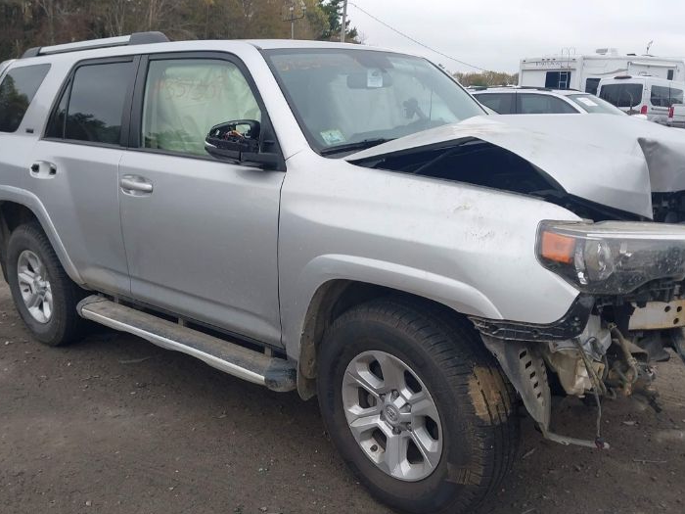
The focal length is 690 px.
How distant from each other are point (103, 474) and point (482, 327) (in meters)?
2.03

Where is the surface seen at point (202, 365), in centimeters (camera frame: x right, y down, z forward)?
(-95, 73, 461)

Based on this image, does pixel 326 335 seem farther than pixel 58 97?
No

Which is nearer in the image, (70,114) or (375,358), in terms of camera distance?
(375,358)

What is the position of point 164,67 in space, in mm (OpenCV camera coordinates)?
(-1011, -1080, 3906)

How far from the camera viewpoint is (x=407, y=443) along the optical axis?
293cm

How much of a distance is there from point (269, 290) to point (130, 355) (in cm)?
203

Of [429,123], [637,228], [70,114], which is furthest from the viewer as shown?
[70,114]

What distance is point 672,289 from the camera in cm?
276

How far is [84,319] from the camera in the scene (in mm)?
4858

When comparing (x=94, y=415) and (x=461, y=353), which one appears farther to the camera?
(x=94, y=415)

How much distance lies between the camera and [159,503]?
3083 millimetres

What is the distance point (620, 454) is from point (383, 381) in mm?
1432

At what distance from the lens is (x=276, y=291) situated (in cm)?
321

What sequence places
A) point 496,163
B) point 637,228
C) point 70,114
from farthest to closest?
point 70,114
point 496,163
point 637,228

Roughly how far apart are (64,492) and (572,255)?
2.49m

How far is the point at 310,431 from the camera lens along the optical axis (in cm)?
373

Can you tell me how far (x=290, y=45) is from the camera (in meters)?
3.70

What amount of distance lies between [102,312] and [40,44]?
109 ft

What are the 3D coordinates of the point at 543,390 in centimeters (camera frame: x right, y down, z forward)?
(77, 51, 263)

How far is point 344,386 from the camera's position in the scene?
120 inches

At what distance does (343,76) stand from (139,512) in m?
2.35

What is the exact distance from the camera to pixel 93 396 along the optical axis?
419cm
